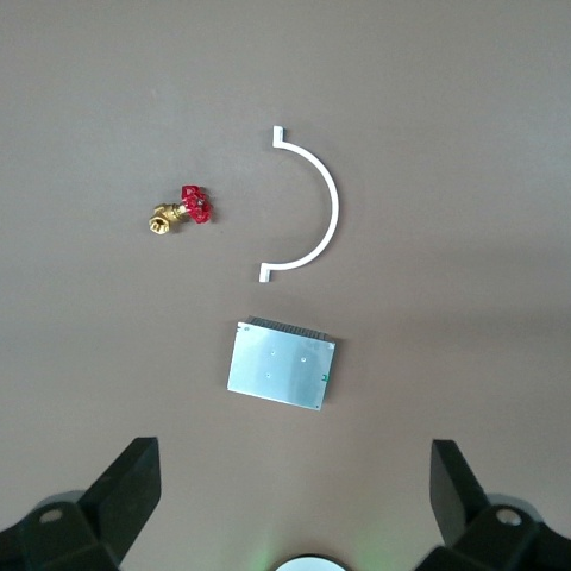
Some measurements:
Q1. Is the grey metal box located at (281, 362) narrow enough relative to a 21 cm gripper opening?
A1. Yes

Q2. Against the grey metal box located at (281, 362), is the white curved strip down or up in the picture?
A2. up

